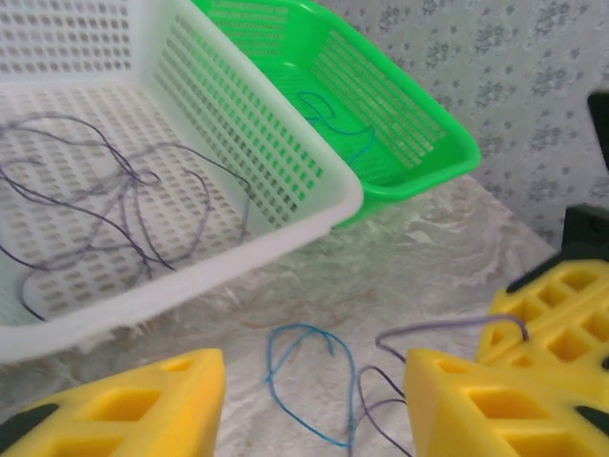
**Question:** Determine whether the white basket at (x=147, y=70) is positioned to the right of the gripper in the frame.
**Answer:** No.

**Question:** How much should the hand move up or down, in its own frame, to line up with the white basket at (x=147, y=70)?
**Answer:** Up 0.052 m.

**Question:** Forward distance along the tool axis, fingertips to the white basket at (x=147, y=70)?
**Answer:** 0.389 m.

